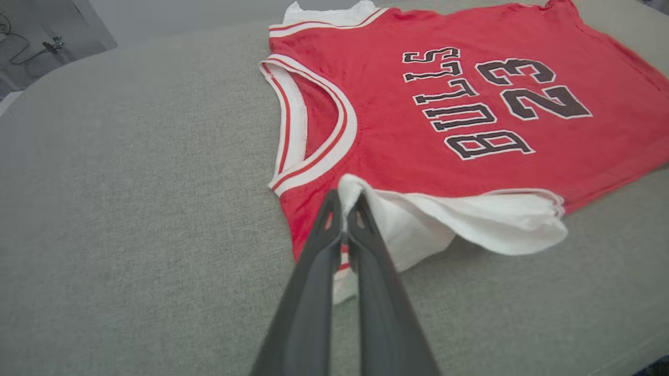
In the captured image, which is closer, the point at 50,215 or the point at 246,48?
the point at 50,215

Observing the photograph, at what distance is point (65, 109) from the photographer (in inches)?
10.30

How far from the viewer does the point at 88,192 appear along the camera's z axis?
0.653 feet

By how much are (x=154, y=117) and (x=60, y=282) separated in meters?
0.154

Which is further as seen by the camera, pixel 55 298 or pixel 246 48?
pixel 246 48

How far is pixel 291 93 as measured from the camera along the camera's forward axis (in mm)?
253

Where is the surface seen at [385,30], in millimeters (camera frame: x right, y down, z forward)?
(64, -187, 316)

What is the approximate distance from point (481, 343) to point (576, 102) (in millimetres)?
252

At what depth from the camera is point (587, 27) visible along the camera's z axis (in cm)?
33.3

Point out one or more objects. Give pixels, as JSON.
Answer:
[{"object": "white sleeve", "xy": [496, 225]}]

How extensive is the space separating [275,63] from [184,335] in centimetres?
25.2

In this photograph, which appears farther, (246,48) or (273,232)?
(246,48)

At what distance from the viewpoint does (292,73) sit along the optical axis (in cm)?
26.6

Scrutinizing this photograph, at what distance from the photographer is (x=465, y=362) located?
5.84 inches

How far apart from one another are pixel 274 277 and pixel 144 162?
152 millimetres

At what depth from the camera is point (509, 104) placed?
242 mm

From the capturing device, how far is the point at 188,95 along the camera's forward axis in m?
0.258

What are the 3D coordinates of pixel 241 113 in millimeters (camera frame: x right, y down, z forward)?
(-89, -64, 242)
